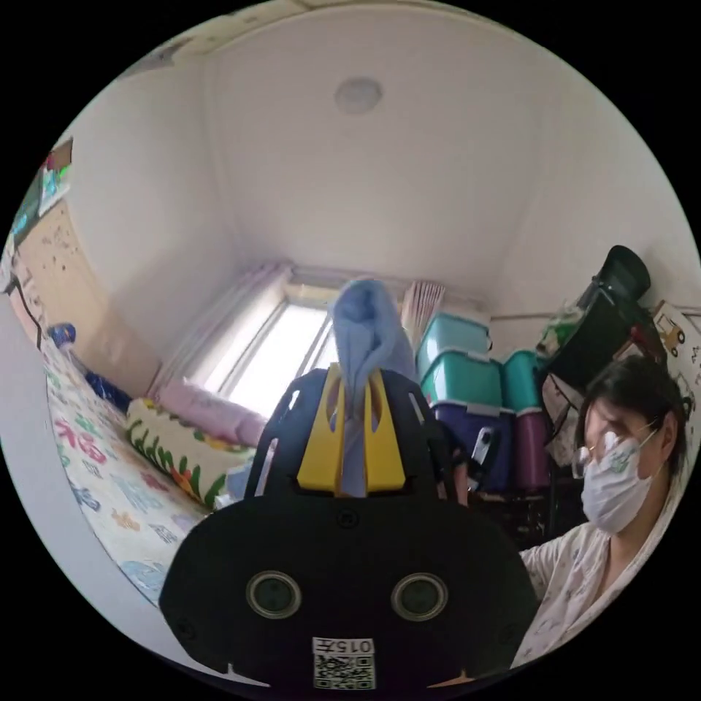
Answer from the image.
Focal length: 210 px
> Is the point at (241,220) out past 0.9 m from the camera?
yes
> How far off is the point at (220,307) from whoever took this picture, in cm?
187.4 cm
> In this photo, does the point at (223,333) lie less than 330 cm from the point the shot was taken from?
yes
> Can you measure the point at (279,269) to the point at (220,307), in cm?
86.1 cm
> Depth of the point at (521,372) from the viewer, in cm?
82.4 cm
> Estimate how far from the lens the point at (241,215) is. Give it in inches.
76.8 in
